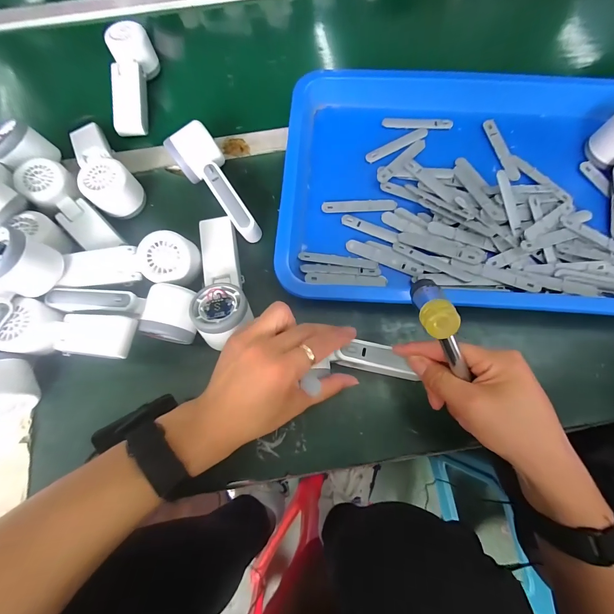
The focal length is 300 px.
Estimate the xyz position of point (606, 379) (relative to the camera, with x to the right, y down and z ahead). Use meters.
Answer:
(0.323, 0.078, 0.329)

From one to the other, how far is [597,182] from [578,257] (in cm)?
12.2

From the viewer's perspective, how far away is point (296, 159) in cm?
37.6

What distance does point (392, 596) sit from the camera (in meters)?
0.325

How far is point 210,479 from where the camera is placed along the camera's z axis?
29.9 cm

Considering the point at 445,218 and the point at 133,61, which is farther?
the point at 133,61

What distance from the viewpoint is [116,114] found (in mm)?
438

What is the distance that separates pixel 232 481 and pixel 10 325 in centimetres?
27.7

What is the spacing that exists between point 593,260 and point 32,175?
66.4cm

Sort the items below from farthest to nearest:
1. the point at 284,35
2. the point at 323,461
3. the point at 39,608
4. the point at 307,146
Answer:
1. the point at 284,35
2. the point at 307,146
3. the point at 323,461
4. the point at 39,608

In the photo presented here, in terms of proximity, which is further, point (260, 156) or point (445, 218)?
point (260, 156)

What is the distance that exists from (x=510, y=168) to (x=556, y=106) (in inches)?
4.70

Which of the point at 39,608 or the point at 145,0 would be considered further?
the point at 145,0

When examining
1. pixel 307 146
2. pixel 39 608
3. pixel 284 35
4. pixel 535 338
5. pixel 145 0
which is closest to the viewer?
pixel 39 608

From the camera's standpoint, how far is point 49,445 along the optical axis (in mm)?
342

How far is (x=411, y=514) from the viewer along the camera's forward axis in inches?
13.78

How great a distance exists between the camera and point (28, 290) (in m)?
0.323

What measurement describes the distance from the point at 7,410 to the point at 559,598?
0.547 m

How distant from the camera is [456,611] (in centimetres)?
30.7

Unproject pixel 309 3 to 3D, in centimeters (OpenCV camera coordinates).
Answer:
(0.7, -77.0, 77.3)

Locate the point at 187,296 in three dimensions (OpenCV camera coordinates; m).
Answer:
(-0.128, -0.011, 0.326)

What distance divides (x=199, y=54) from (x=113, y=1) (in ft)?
0.683

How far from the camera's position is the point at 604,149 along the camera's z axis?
15.18 inches
